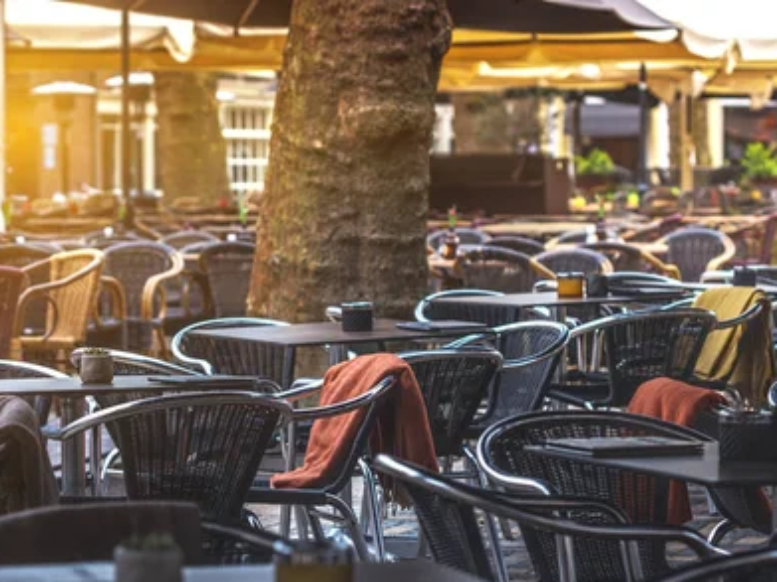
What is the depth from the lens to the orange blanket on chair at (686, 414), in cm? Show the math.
Edges: (712, 389), (670, 524)
Real size parallel to the image plane ≈ 31.3 cm
Apparent size = sqrt((712 - 670)^2 + (524 - 389)^2) = 141 px
Focal length ≈ 3630 px
Distance = focal length * real size / apparent size = 3630 * 31.3 / 141 = 805.8 cm
